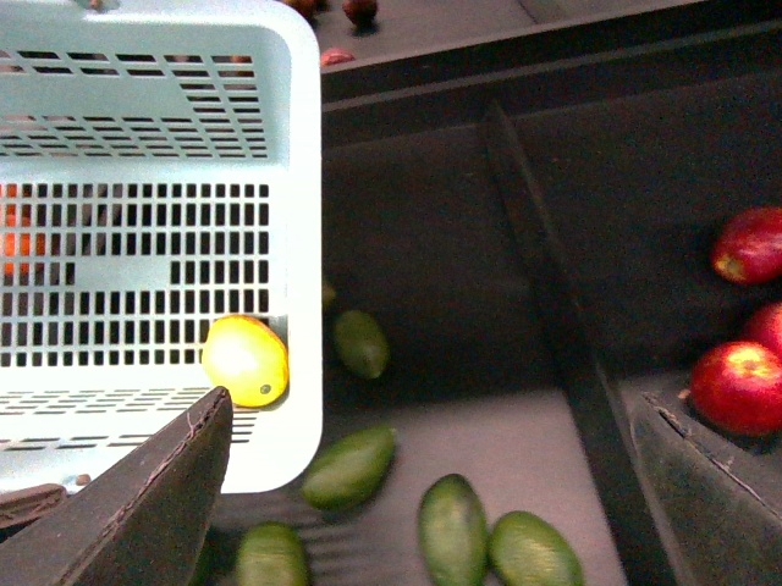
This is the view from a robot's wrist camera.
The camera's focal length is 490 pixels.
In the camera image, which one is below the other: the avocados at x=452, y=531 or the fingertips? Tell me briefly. In the camera image, the avocados at x=452, y=531 is below the fingertips.
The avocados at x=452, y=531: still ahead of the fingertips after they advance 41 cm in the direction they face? no
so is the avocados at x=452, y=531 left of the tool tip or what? no
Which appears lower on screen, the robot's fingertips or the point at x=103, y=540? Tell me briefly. In the photo, the point at x=103, y=540 appears lower than the robot's fingertips.
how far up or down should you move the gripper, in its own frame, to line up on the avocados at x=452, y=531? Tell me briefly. Go 29.4 cm down.
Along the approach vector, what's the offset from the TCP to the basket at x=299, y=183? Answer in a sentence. Along the gripper's pointing direction, the basket at x=299, y=183 lies ahead of the fingertips by 19.4 cm.
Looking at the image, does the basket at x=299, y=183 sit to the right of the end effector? no
